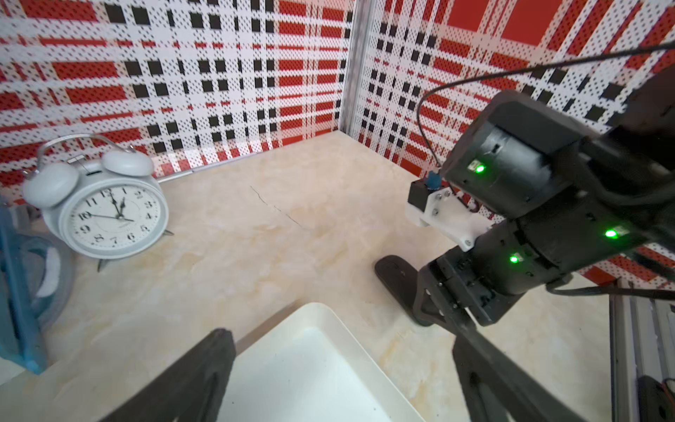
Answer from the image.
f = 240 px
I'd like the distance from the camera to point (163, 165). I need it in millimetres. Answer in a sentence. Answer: The distance from the camera to point (163, 165) is 492 millimetres.
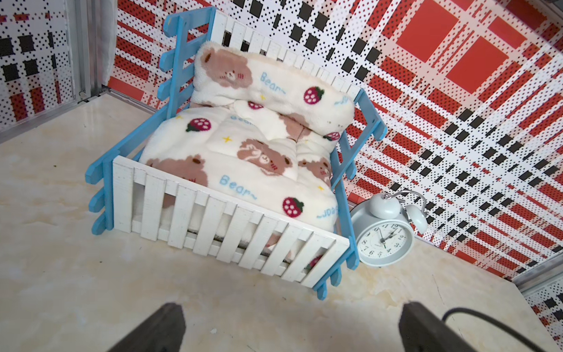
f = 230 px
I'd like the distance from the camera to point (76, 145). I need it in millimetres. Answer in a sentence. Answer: The distance from the camera to point (76, 145) is 348 millimetres.
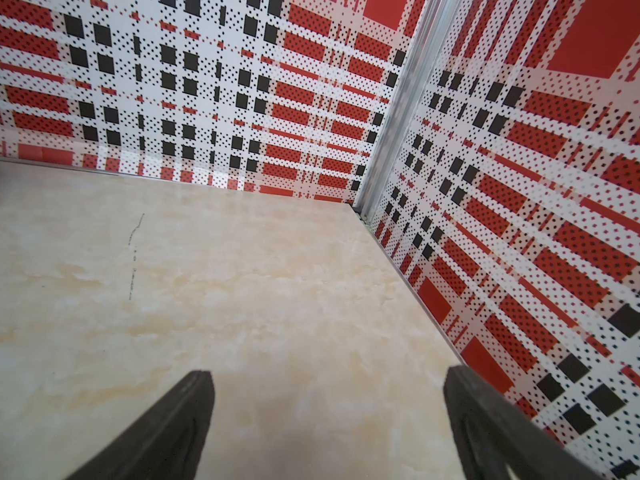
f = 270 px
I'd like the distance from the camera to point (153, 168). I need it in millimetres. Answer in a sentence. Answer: The distance from the camera to point (153, 168) is 479 millimetres.
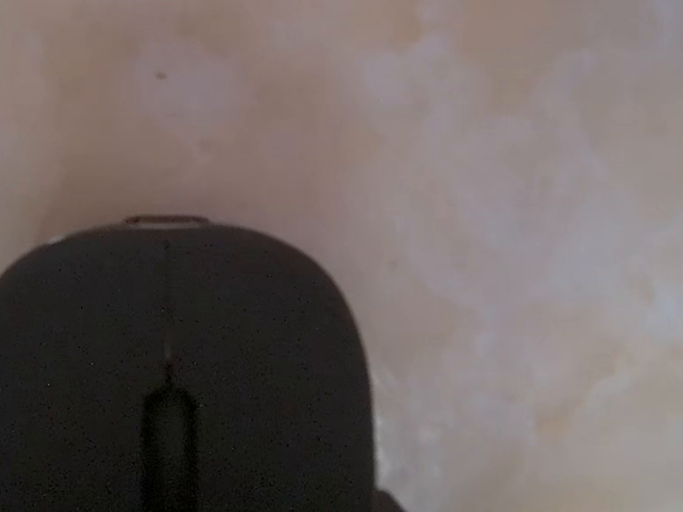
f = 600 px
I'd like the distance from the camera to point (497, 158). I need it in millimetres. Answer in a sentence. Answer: The distance from the camera to point (497, 158) is 107 millimetres.
